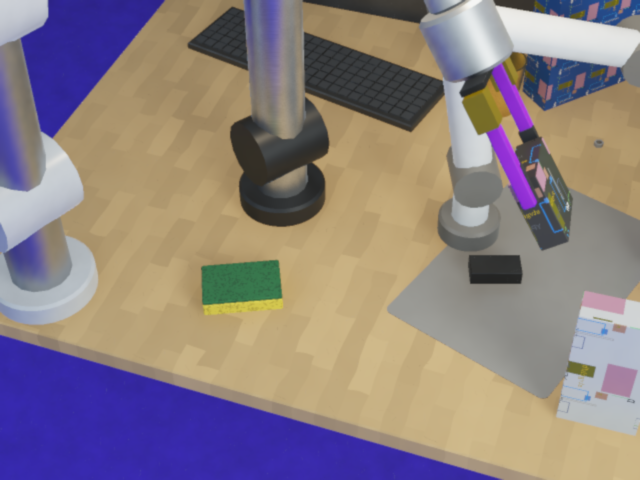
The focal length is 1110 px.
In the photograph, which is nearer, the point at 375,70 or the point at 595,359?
the point at 595,359

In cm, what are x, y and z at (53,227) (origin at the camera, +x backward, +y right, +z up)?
(-139.6, -33.7, 1.6)

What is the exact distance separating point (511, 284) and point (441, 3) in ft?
1.889

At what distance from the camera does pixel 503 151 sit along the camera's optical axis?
1005 millimetres

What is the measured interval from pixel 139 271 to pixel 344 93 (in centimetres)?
46.7

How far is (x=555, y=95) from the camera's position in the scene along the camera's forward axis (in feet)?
5.687

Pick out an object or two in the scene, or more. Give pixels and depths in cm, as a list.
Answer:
- box [495, 269]: 147.6 cm

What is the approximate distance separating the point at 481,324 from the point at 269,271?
0.946 feet

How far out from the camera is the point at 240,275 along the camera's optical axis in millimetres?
1472

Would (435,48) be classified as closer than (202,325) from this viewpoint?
Yes

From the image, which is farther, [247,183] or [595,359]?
[247,183]

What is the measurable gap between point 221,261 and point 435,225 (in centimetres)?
30.7

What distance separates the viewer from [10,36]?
116.8 cm

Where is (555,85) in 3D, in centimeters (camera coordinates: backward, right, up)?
(-171.8, 36.6, 24.0)

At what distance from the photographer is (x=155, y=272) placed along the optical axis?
4.970 feet

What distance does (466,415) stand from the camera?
133.7cm

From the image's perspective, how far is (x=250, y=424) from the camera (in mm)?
2213

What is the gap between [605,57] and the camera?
4.598 feet
